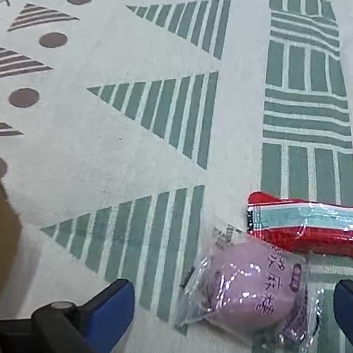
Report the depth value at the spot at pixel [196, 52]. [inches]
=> 9.6
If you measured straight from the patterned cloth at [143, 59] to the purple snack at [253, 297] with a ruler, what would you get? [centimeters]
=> 15.4
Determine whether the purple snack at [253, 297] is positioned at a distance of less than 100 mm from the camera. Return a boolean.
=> false
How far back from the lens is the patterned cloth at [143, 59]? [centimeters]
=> 23.4
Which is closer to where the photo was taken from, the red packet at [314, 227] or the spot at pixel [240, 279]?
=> spot at pixel [240, 279]
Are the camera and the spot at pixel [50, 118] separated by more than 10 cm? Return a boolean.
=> true
